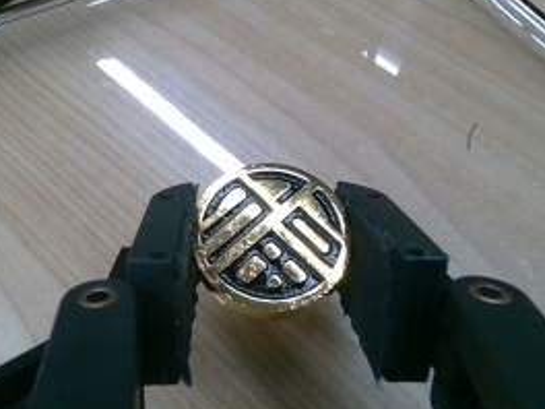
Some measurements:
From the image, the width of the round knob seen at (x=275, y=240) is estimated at 2.8 cm.
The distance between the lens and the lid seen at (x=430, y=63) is 15.6 cm.
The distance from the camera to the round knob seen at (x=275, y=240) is 8.4 cm.
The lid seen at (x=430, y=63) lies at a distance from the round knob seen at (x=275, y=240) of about 10.8 cm.
